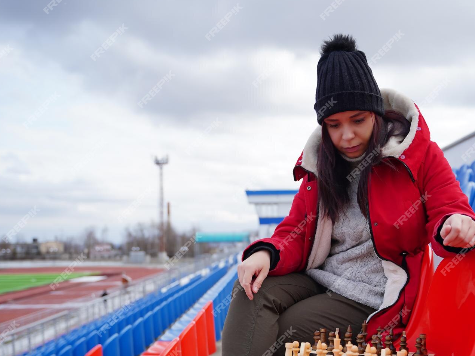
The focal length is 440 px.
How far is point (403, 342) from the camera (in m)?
1.267
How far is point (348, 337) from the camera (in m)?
1.385
